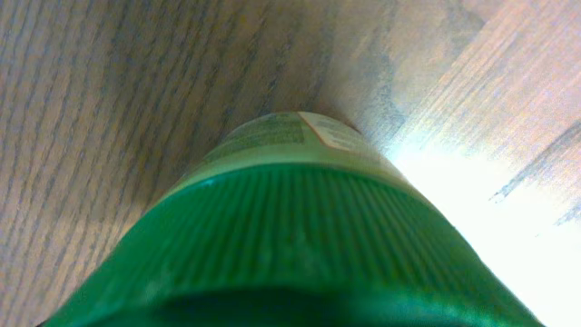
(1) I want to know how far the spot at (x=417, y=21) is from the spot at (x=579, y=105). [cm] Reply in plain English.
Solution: Measured point to point, the spot at (x=417, y=21) and the spot at (x=579, y=105) are 6.0 cm apart.
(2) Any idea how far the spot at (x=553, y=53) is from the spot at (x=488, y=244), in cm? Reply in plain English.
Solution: Going straight from the spot at (x=553, y=53) to the spot at (x=488, y=244) covers 6.8 cm.
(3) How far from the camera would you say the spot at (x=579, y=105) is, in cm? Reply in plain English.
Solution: The camera is separated from the spot at (x=579, y=105) by 9.4 cm.
